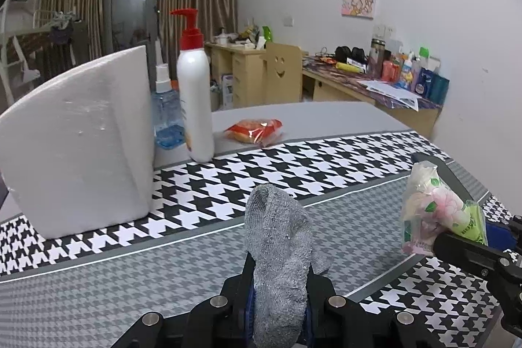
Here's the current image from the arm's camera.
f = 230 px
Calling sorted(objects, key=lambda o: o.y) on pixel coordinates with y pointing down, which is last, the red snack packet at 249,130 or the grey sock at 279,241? the grey sock
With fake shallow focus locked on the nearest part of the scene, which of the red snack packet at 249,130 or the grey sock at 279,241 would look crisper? the grey sock
